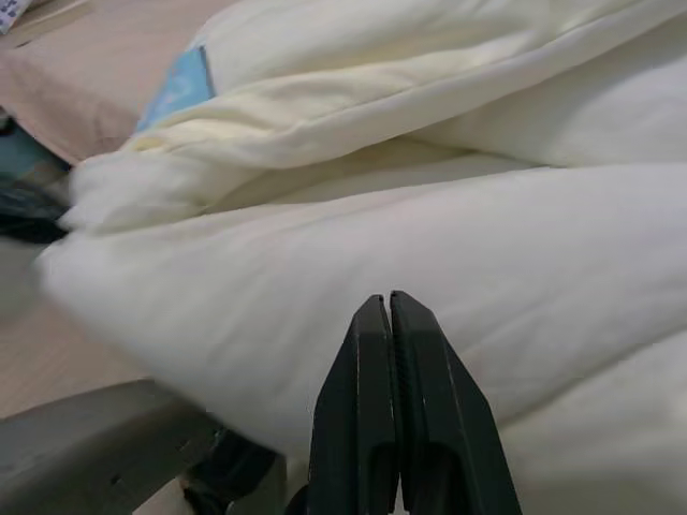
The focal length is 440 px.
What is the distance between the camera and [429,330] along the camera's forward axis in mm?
83

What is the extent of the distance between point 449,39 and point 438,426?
5.25 inches

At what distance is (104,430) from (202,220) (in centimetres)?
19.0

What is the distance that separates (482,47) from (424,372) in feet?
0.40

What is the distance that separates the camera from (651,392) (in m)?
0.12

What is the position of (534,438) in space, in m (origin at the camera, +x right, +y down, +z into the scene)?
(0.056, 0.053, 0.123)

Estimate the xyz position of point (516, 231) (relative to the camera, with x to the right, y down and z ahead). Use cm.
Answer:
(5.6, -0.6, 13.8)

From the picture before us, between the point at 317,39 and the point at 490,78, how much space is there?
0.215 ft

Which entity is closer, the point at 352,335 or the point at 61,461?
the point at 352,335

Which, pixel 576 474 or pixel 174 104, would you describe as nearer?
pixel 576 474

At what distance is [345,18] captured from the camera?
16.1cm

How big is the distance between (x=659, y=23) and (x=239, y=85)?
15.2 cm

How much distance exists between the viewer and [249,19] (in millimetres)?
196

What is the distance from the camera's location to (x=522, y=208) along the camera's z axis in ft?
0.47

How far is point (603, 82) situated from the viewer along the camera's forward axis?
15.3 centimetres

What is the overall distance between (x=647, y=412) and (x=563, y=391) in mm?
21

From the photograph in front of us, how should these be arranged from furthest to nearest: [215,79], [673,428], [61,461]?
[61,461]
[215,79]
[673,428]

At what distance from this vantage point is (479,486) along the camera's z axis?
0.06m

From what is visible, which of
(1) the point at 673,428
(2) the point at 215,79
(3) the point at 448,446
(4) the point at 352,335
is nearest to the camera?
(3) the point at 448,446

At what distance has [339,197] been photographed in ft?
0.60

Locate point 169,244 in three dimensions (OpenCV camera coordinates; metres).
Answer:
(-0.066, -0.003, 0.167)

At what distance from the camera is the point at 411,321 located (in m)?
0.09

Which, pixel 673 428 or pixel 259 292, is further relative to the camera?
pixel 259 292
